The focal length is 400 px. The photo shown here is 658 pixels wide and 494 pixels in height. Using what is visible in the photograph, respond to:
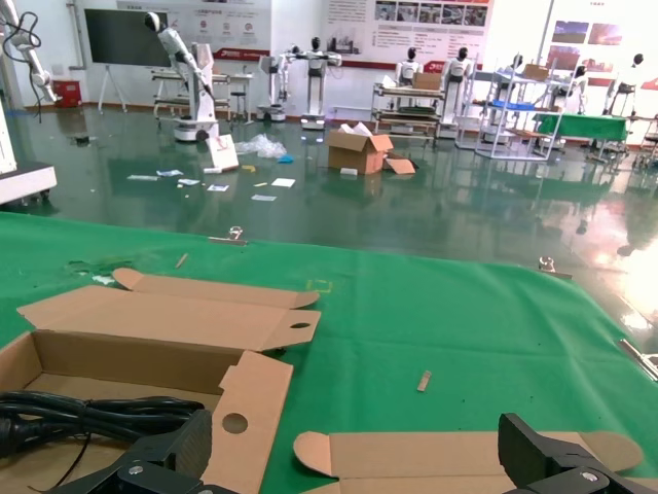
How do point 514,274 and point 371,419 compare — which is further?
point 514,274

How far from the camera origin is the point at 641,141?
5003mm

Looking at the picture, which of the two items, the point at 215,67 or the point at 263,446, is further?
the point at 215,67

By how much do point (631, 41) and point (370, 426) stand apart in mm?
6171

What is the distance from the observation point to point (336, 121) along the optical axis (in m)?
5.681

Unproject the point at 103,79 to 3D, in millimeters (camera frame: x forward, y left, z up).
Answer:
(5646, 3228, 2406)

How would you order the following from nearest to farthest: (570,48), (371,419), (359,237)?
(371,419)
(359,237)
(570,48)

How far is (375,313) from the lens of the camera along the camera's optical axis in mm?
562

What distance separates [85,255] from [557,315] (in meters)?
0.742

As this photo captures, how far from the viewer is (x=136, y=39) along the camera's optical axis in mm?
5301

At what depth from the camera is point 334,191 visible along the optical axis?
3539 millimetres

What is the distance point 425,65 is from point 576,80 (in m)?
1.800

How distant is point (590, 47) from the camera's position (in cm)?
484.0

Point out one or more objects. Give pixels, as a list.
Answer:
- cord (94,416)

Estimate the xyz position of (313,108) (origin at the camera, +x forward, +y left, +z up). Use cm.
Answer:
(558.3, 25.1, 195.6)

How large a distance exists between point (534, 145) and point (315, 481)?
5.720 meters

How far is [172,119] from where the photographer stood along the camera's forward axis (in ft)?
17.791

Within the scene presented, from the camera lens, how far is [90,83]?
569.1cm
